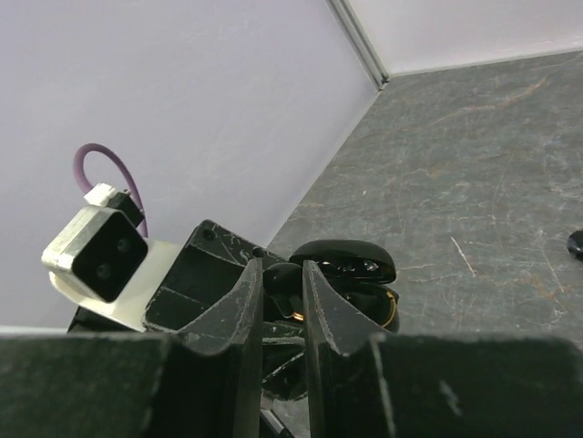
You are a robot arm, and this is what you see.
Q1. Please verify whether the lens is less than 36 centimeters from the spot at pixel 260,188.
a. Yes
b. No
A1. b. No

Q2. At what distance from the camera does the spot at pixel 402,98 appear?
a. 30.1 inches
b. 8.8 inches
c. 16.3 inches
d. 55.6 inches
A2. a. 30.1 inches

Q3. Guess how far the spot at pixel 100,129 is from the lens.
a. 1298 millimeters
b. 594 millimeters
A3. b. 594 millimeters

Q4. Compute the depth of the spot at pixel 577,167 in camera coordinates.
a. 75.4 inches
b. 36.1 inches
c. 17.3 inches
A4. c. 17.3 inches

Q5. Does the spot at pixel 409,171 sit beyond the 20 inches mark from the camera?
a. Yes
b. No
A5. a. Yes

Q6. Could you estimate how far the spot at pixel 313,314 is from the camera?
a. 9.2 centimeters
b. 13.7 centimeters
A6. a. 9.2 centimeters

